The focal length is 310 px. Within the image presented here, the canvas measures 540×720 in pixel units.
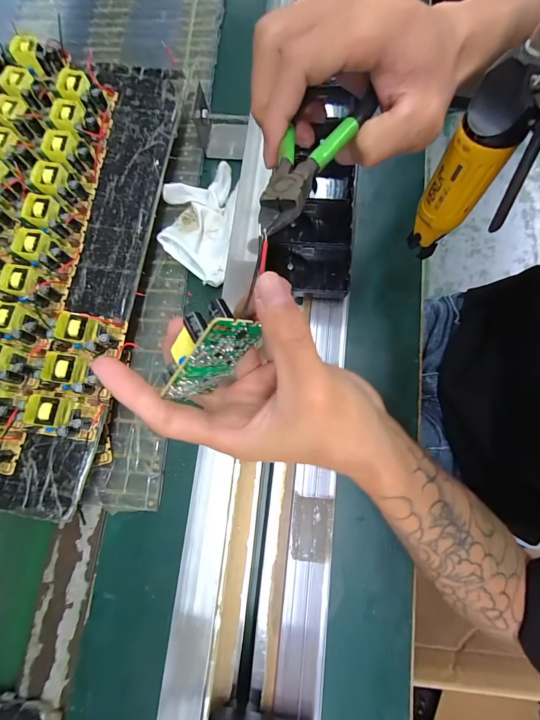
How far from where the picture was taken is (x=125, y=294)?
300mm

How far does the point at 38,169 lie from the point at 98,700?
1.603ft

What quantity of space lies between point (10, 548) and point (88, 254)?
419mm

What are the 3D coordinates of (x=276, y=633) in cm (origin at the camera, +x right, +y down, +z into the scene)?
(0.5, 20.1, 22.5)

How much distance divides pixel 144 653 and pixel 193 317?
12.71 inches

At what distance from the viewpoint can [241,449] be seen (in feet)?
0.544

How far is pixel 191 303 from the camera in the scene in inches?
13.47

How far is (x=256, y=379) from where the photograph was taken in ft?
0.629

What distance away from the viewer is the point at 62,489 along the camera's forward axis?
259 millimetres

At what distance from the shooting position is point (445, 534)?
208 millimetres

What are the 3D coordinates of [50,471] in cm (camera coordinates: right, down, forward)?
(-18.9, 9.6, 26.2)

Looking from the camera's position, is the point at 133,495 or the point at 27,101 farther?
the point at 27,101

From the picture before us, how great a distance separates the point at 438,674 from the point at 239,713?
0.205 m

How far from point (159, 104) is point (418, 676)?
0.635 m

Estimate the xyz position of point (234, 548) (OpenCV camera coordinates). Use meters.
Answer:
(-0.027, 0.148, 0.240)

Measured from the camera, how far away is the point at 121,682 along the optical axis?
10.57 inches

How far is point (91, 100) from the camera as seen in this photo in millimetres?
327

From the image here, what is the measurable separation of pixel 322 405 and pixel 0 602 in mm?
472

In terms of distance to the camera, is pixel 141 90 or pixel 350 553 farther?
pixel 141 90

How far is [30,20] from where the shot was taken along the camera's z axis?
41.9 centimetres

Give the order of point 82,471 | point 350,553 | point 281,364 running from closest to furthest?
point 281,364
point 82,471
point 350,553

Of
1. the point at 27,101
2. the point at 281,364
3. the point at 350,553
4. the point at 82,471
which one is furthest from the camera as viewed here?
the point at 27,101

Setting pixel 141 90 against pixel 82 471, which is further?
pixel 141 90
